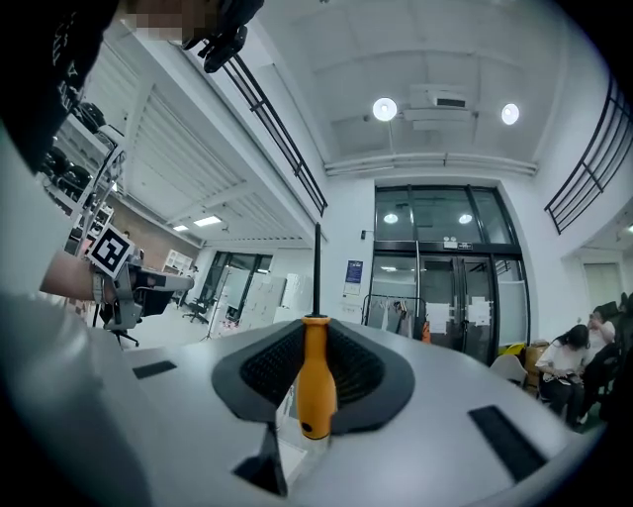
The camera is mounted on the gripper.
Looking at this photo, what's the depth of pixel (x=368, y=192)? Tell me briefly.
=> Roughly 3.47 m.
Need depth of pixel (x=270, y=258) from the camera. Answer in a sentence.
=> The depth is 4.33 m.
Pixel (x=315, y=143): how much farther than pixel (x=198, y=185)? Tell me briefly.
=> Something like 1.13 m.
